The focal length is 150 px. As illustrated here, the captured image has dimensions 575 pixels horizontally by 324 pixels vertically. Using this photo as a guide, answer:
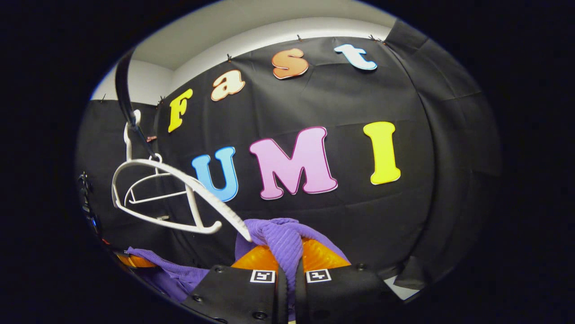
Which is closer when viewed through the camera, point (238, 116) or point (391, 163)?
point (391, 163)

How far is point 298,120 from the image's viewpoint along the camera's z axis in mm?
548

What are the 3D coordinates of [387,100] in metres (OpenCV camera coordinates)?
(0.443, -0.329, 0.463)

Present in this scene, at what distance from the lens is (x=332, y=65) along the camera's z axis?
20.18 inches

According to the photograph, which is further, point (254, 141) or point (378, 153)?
point (254, 141)

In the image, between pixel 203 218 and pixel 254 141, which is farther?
pixel 203 218

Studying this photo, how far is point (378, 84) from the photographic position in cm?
46.9

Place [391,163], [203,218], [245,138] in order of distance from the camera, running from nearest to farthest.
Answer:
[391,163]
[245,138]
[203,218]

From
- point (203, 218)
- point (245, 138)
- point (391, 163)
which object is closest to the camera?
point (391, 163)

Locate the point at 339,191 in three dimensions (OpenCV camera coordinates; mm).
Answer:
(197, 111, 515)

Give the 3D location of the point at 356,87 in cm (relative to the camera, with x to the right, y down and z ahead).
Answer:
(30.0, -39.2, 49.5)

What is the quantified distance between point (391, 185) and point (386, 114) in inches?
13.27

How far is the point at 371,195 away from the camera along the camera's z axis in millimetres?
484

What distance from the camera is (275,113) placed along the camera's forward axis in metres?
0.57

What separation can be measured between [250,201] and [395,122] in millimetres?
740

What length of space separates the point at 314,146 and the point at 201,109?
0.66m

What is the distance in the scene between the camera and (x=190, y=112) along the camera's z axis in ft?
2.20

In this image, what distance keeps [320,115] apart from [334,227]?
0.51 m

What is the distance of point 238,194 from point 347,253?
0.60m

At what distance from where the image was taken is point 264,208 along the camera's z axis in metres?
0.58

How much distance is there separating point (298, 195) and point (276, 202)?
9.8 cm

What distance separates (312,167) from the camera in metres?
0.54

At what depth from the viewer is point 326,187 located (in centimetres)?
52.6
